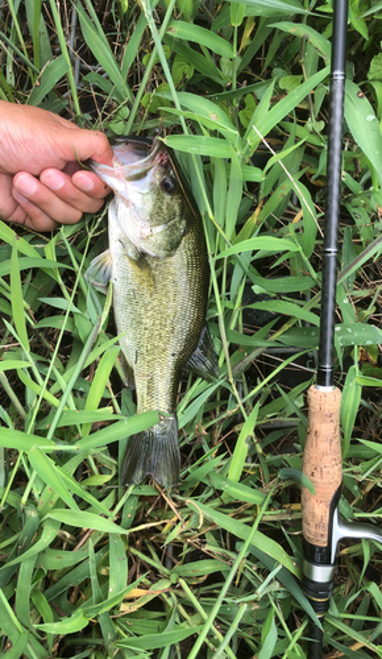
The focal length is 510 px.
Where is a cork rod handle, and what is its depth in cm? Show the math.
Position in the image: (322, 463)
Opposite edges: (316, 544), (326, 392)
Span in the image = √((326 - 316)² + (544 - 392)²) = 152 px
Actual span ≈ 11.0 cm
Distance from the camera = focal length · actual span / span in the image = 510 · 11.0 / 152 = 36.9 cm
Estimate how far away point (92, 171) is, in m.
0.399
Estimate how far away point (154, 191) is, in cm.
39.3
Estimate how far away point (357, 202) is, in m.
0.434
